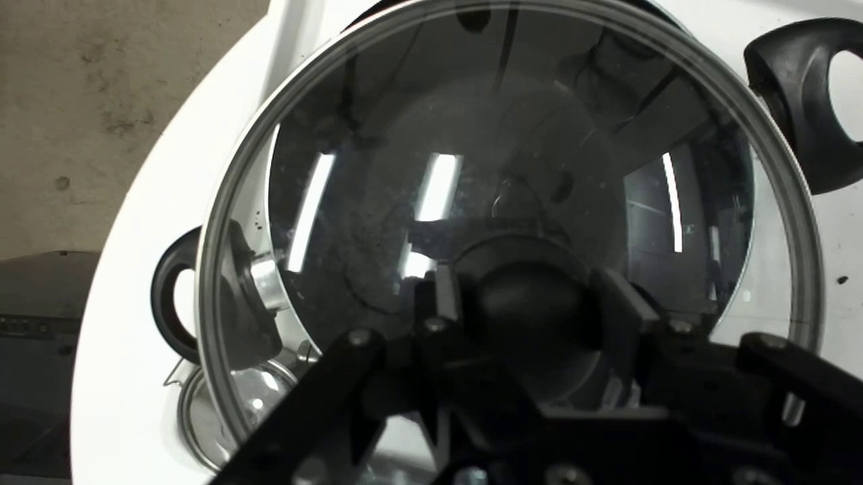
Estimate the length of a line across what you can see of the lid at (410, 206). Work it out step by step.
Actual size ≈ 24.3 cm
Endpoints: (203, 239), (787, 147)
Size in pixels = √((787 − 203)² + (239 − 147)²) = 591 px
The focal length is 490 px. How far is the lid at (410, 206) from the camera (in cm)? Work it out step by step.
Depth = focal length × actual size / size in pixels = 490 × 24.3 / 591 = 20.1 cm
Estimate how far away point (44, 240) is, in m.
1.25
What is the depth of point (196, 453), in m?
0.37
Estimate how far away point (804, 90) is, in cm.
23.1
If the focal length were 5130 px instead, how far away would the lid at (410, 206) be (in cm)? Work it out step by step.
Depth = focal length × actual size / size in pixels = 5130 × 24.3 / 591 = 210.9 cm
